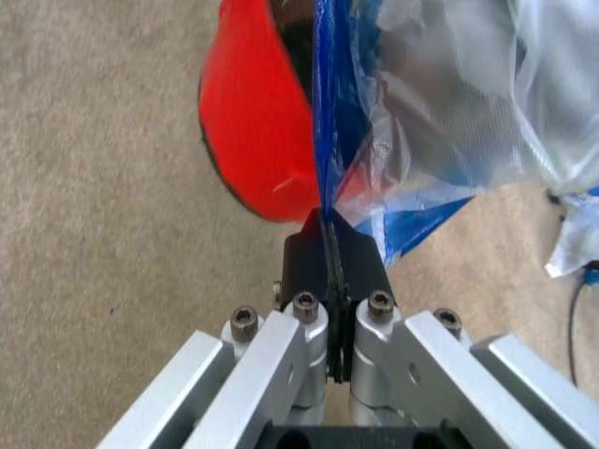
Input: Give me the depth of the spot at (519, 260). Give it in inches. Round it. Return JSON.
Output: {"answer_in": 28}
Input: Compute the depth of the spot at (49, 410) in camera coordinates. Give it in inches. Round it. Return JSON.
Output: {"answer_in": 12}
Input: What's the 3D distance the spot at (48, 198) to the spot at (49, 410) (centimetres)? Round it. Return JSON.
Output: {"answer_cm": 17}
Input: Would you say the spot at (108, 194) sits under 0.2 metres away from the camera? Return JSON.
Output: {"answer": false}
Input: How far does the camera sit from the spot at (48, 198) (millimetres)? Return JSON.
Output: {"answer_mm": 347}
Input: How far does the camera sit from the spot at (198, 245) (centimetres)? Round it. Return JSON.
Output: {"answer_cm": 41}
